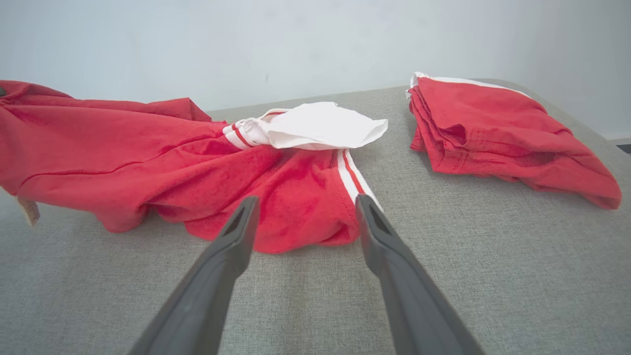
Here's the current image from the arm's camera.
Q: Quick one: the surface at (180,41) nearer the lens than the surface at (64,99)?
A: nope
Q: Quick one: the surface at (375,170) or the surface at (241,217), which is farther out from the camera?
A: surface at (375,170)
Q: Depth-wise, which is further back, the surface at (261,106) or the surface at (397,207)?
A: surface at (261,106)
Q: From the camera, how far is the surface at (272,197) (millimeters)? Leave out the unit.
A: 194
